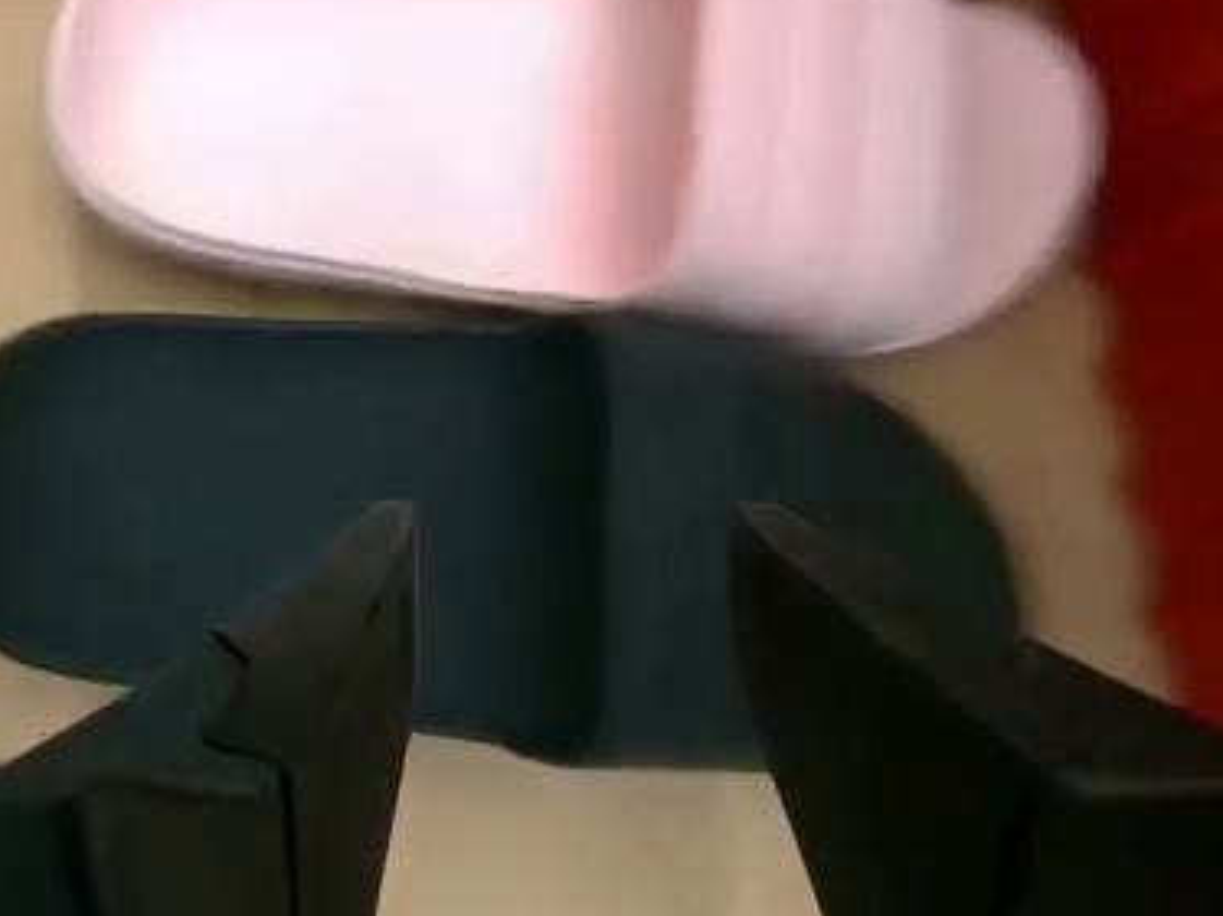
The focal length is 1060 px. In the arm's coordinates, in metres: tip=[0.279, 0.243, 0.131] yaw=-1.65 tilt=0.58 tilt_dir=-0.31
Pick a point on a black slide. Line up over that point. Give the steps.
Black slide: at (171, 443)
Spot straight below the gripper: (439, 562)
Offset right in the picture ≈ -0.055 m
Offset up in the picture ≈ 0.024 m
Picture right, in the arm's axes = (cos(yaw), sin(yaw)) = (cos(-1.65), sin(-1.65)) = (-0.079, -0.997)
Picture up, in the arm's axes = (-sin(yaw), cos(yaw)) = (0.997, -0.079)
Move = offset right × picture right + offset up × picture up = -0.055 × (-0.079, -0.997) + 0.024 × (0.997, -0.079) = (0.028, 0.053) m
Target = tip + move = (0.279, 0.243) + (0.028, 0.053) = (0.307, 0.296) m
Length of the move = √(0.028² + 0.053²) = 0.060 m
Lined up before the move (within 0.02 m)? 0.060 ≥ 0.02, so no
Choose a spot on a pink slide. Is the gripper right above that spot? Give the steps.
Pink slide: at (694, 122)
Spot straight below the gripper: (439, 562)
Offset right in the picture ≈ 0.047 m
Offset up in the picture ≈ 0.087 m
Picture right, in the arm's axes = (cos(yaw), sin(yaw)) = (cos(-1.65), sin(-1.65)) = (-0.079, -0.997)
Picture up, in the arm's axes = (-sin(yaw), cos(yaw)) = (0.997, -0.079)
Move = offset right × picture right + offset up × picture up = 0.047 × (-0.079, -0.997) + 0.087 × (0.997, -0.079) = (0.083, -0.054) m
Target = tip + move = (0.279, 0.243) + (0.083, -0.054) = (0.362, 0.189) m
Length of the move = √(0.083² + (-0.054)²) = 0.099 m
Lined up (within 0.02 m)? 0.099 ≥ 0.02, so no
